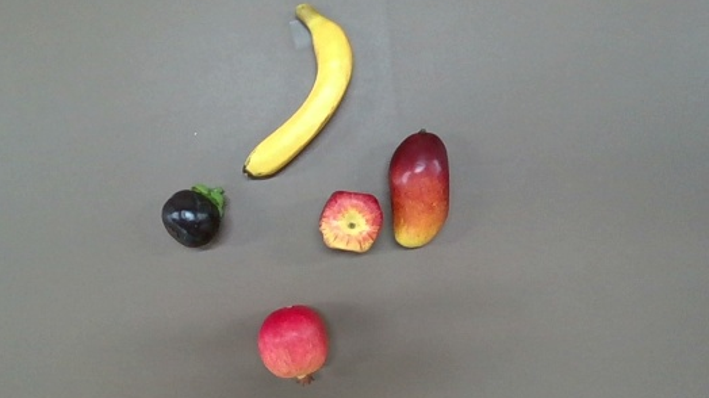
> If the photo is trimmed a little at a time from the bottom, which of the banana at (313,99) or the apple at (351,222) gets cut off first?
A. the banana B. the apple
B
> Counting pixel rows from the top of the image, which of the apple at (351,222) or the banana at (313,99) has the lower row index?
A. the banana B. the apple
A
